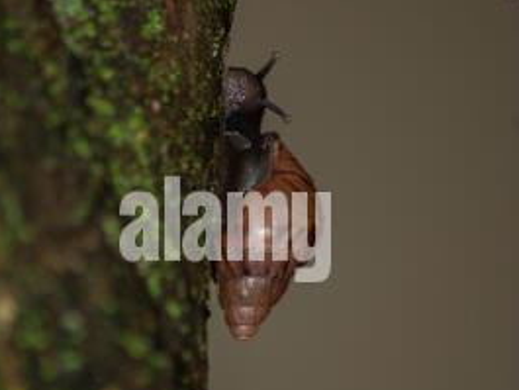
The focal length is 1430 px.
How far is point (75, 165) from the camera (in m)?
0.317
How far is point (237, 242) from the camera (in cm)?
42.4
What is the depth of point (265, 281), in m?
0.442
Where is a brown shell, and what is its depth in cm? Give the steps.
Location: (267, 273)
Endpoints: (235, 338), (296, 159)
Size in pixels = √((296 − 235)² + (338 − 159)²) = 189 px
Physical size ≈ 5.9 cm
Depth = focal length × physical size ÷ size in pixels = 1430 × 5.9 ÷ 189 = 44.6 cm
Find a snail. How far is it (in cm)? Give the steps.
Location: (263, 179)
Endpoints: (257, 330), (273, 53)
Size in pixels = √((273 − 257)² + (330 − 53)²) = 277 px
Physical size ≈ 8.6 cm
Depth = focal length × physical size ÷ size in pixels = 1430 × 8.6 ÷ 277 = 44.4 cm
